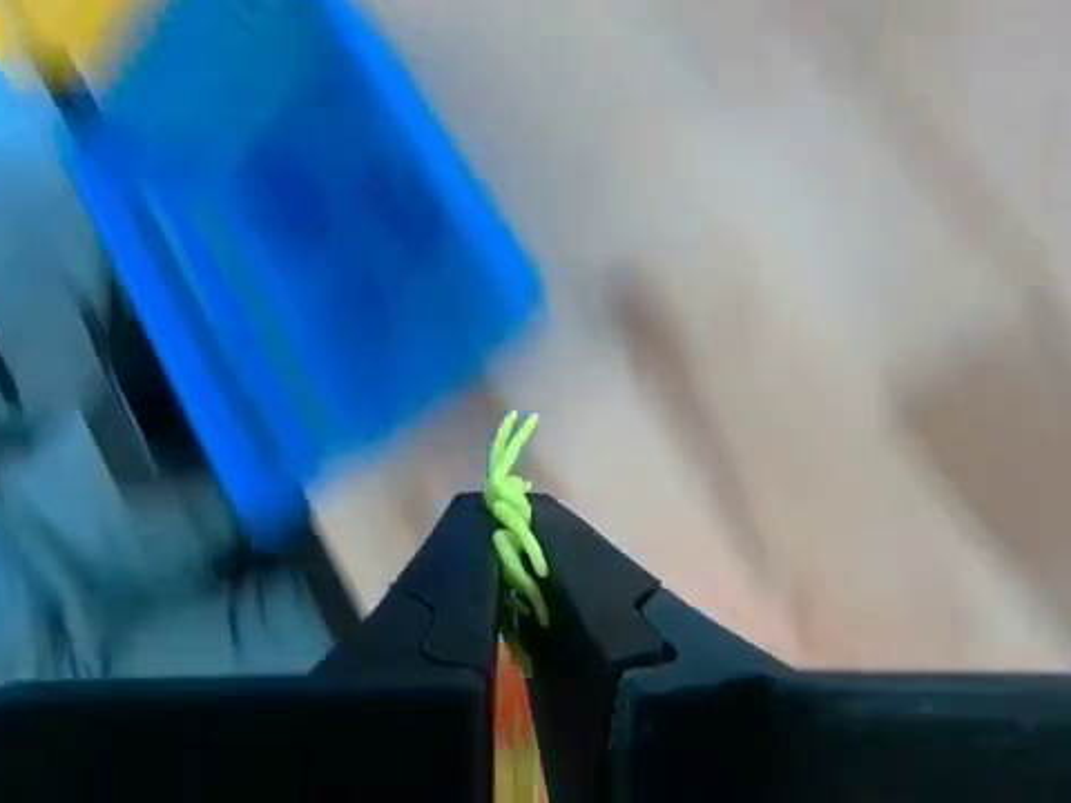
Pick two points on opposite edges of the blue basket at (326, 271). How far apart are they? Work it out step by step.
Real size ≈ 14.8 cm
Edge pixels: (152, 39), (406, 422)
Size in the image = sqrt((406 - 152)^2 + (422 - 39)^2) = 460 px
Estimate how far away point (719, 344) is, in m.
0.198
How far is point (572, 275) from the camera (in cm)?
21.9
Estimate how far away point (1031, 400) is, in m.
0.164
